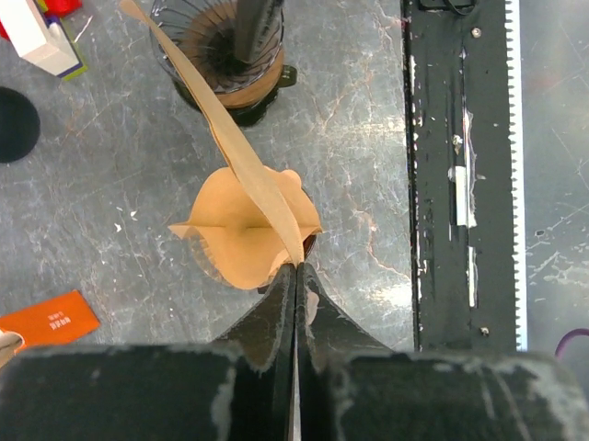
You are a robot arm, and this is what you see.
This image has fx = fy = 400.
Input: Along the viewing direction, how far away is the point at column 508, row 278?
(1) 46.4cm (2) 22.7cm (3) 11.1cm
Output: 1
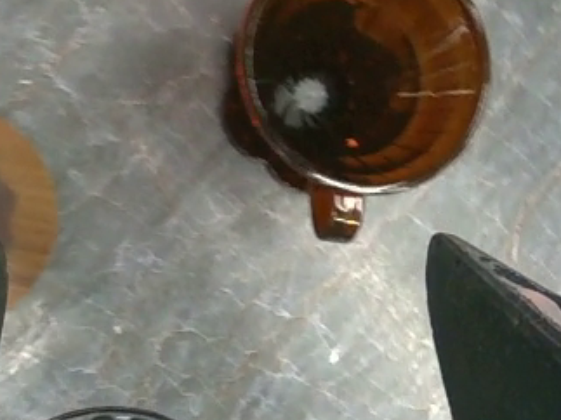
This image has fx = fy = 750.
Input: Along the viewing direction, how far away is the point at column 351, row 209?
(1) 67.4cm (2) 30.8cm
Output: 2
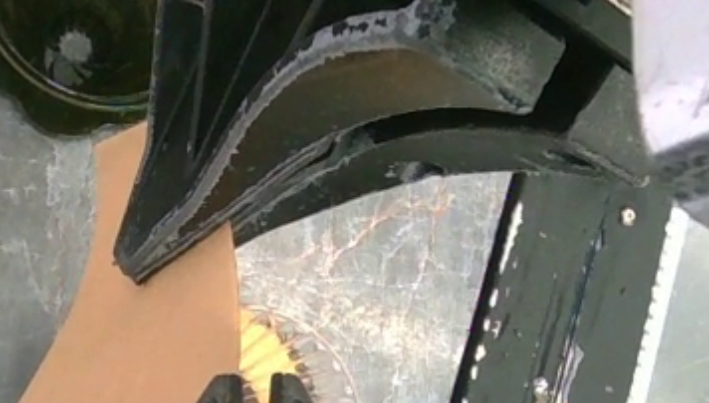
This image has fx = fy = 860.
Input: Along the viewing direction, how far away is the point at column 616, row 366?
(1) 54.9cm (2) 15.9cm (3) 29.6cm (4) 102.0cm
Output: 1
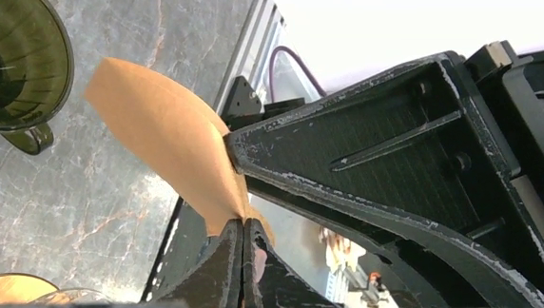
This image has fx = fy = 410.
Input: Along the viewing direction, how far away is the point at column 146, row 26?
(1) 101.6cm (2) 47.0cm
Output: 2
